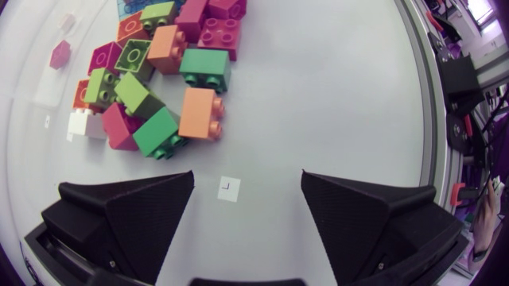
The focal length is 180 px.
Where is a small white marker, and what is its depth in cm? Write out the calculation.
Location: (228, 188)
Endpoints: (218, 187), (239, 191)
Apparent span = √((239 - 218)² + (191 - 187)²) = 21 px
Physical span ≈ 1.6 cm
Distance = focal length × physical span / apparent span = 180 × 1.6 / 21 = 13.7 cm
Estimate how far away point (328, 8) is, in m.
0.16
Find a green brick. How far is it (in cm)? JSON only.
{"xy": [155, 134], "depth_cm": 10.6}
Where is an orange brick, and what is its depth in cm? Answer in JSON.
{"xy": [200, 112], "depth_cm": 10.8}
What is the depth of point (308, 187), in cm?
9.7
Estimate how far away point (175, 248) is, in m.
0.12
